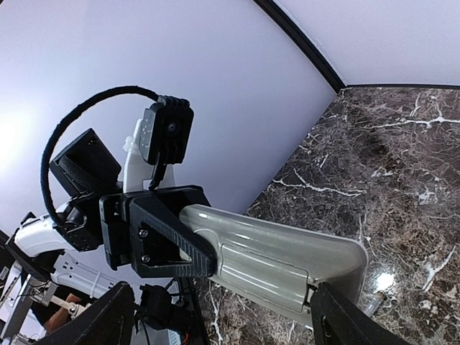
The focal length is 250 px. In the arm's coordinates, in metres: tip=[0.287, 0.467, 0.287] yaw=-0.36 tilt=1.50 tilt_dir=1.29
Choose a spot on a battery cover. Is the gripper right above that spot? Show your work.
Battery cover: at (262, 269)
Spot straight below the gripper: (281, 321)
Error right in the image ≈ 0.007 m (as if seen from straight overhead; perspective puts the point's pixel left of the landing spot)
Error up in the image ≈ 0.022 m
Image right, in the arm's axes = (cos(yaw), sin(yaw)) = (cos(-0.36), sin(-0.36)) = (0.936, -0.352)
Image up, in the arm's axes = (-sin(yaw), cos(yaw)) = (0.352, 0.936)
Move = error right × image right + error up × image up = 0.007 × (0.936, -0.352) + 0.022 × (0.352, 0.936) = (0.014, 0.018) m
Target = tip + move = (0.287, 0.467) + (0.014, 0.018) = (0.301, 0.485) m
Length of the move = √(0.014² + 0.018²) = 0.023 m
Lined up (within 0.02 m)? 0.023 ≥ 0.02, so no
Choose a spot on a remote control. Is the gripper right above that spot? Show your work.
Remote control: at (287, 248)
Spot straight below the gripper: (281, 321)
Error right in the image ≈ 0.026 m
Error up in the image ≈ 0.023 m
Image right, in the arm's axes = (cos(yaw), sin(yaw)) = (cos(-0.36), sin(-0.36)) = (0.936, -0.352)
Image up, in the arm's axes = (-sin(yaw), cos(yaw)) = (0.352, 0.936)
Move = error right × image right + error up × image up = 0.026 × (0.936, -0.352) + 0.023 × (0.352, 0.936) = (0.032, 0.012) m
Target = tip + move = (0.287, 0.467) + (0.032, 0.012) = (0.319, 0.479) m
Length of the move = √(0.032² + 0.012²) = 0.034 m
Lined up (within 0.02 m)? 0.034 ≥ 0.02, so no
